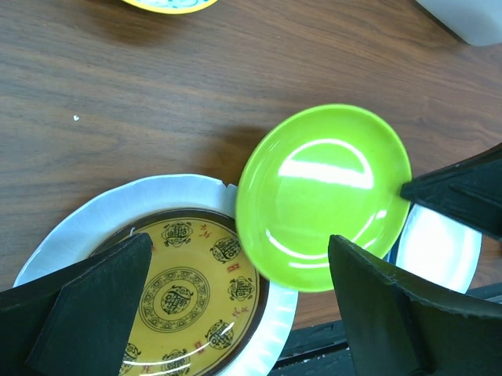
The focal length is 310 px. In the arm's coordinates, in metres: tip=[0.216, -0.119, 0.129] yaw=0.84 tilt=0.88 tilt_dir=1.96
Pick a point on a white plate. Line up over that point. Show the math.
White plate: at (94, 211)
Going straight down, the gripper lands at: (190, 216)
Offset right in the image ≈ -0.061 m
Offset up in the image ≈ 0.007 m
Image right, in the arm's axes = (cos(yaw), sin(yaw)) = (cos(0.84), sin(0.84)) = (0.667, 0.745)
Image up, in the arm's axes = (-sin(yaw), cos(yaw)) = (-0.745, 0.667)
Move = offset right * image right + offset up * image up = -0.061 * (0.667, 0.745) + 0.007 * (-0.745, 0.667) = (-0.046, -0.041) m
New position = tip + move = (0.216, -0.119) + (-0.046, -0.041) = (0.170, -0.160) m
Length of the move = sqrt((-0.046)^2 + (-0.041)^2) = 0.062 m
Already lined up (within 0.02 m)? 0.062 >= 0.02, so no
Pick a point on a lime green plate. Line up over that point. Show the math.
Lime green plate: at (321, 196)
Going straight down, the gripper lands at: (190, 216)
Offset right in the image ≈ 0.105 m
Offset up in the image ≈ 0.012 m
Image right, in the arm's axes = (cos(yaw), sin(yaw)) = (cos(0.84), sin(0.84)) = (0.667, 0.745)
Image up, in the arm's axes = (-sin(yaw), cos(yaw)) = (-0.745, 0.667)
Move = offset right * image right + offset up * image up = 0.105 * (0.667, 0.745) + 0.012 * (-0.745, 0.667) = (0.061, 0.086) m
New position = tip + move = (0.216, -0.119) + (0.061, 0.086) = (0.277, -0.033) m
Length of the move = sqrt(0.061^2 + 0.086^2) = 0.105 m
Already lined up (within 0.02 m)? 0.105 >= 0.02, so no
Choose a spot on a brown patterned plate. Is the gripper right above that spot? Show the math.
Brown patterned plate: at (184, 290)
Going straight down, the gripper lands at: (190, 216)
Offset right in the image ≈ -0.001 m
Offset up in the image ≈ -0.060 m
Image right, in the arm's axes = (cos(yaw), sin(yaw)) = (cos(0.84), sin(0.84)) = (0.667, 0.745)
Image up, in the arm's axes = (-sin(yaw), cos(yaw)) = (-0.745, 0.667)
Move = offset right * image right + offset up * image up = -0.001 * (0.667, 0.745) + (-0.060) * (-0.745, 0.667) = (0.044, -0.041) m
New position = tip + move = (0.216, -0.119) + (0.044, -0.041) = (0.260, -0.160) m
Length of the move = sqrt(0.044^2 + (-0.041)^2) = 0.060 m
Lined up (within 0.02 m)? 0.060 >= 0.02, so no
